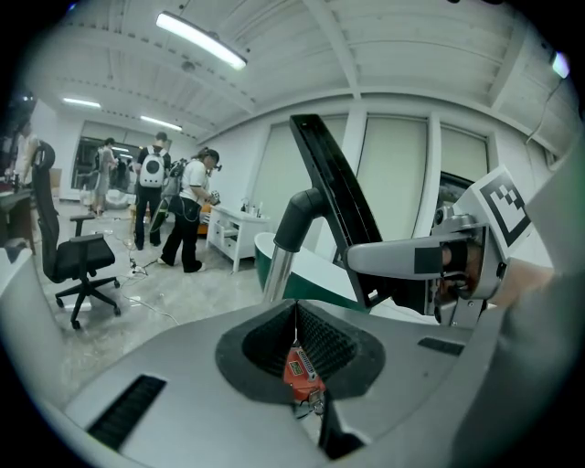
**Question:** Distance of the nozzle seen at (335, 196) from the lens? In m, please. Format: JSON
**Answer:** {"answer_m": 0.16}

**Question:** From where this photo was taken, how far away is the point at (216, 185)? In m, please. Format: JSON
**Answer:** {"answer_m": 3.06}

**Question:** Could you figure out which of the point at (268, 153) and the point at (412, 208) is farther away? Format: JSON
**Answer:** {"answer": "point at (268, 153)"}

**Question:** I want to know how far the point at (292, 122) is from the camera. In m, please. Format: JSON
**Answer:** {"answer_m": 0.16}

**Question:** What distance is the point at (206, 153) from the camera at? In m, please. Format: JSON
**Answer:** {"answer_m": 1.28}

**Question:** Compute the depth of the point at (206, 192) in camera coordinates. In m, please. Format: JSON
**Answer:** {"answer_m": 1.27}

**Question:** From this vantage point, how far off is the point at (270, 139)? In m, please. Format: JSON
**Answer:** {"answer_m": 2.36}

